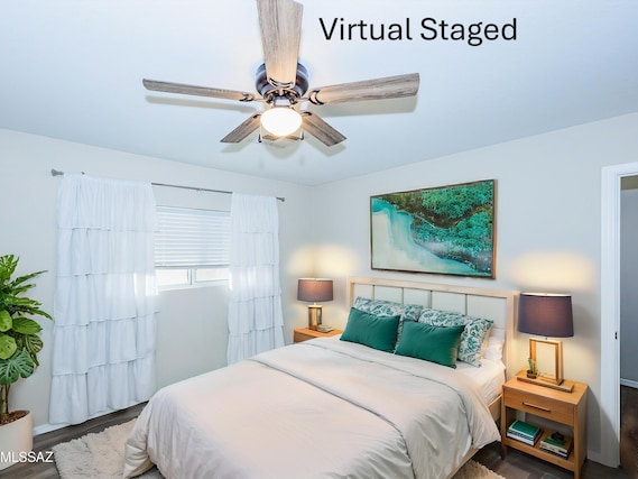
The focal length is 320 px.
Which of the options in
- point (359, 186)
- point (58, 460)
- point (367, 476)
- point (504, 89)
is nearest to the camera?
point (367, 476)

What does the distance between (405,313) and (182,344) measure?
238 centimetres

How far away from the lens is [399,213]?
11.9ft

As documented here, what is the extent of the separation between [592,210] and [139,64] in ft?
10.3

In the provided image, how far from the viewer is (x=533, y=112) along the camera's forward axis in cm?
223

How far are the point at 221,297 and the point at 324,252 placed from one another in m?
1.54

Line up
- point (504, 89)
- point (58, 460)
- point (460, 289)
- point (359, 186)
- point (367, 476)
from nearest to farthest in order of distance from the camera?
point (367, 476) → point (504, 89) → point (58, 460) → point (460, 289) → point (359, 186)

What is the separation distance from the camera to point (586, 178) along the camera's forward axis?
246 centimetres

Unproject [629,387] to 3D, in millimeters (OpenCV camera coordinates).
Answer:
(3468, 1654, 3628)

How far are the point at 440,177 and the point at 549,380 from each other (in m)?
1.97

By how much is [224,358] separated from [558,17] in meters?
3.95

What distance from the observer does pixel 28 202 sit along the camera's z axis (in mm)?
2604

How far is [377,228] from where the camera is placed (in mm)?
3832

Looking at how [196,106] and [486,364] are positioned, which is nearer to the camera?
[196,106]

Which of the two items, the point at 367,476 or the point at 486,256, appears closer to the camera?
the point at 367,476

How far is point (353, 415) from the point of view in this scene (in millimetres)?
1816

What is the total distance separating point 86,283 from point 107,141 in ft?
4.14

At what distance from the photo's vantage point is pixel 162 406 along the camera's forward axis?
6.72 feet

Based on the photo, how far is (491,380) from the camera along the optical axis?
2488 mm

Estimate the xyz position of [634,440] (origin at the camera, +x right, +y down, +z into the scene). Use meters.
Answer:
(2.54, 1.62, 2.62)

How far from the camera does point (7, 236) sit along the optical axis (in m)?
2.51

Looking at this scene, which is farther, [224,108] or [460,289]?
[460,289]

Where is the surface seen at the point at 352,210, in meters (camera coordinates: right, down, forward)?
(0.43, -0.38, 4.16)
